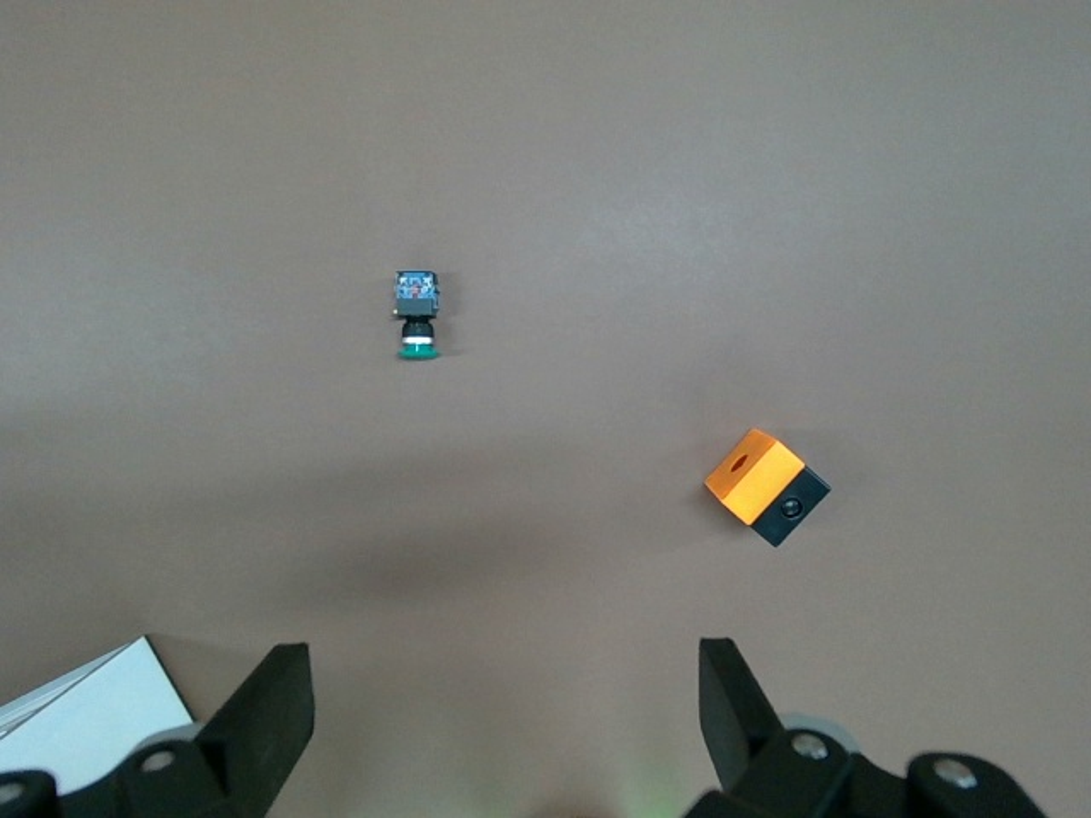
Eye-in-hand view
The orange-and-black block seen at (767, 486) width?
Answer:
~8.6 centimetres
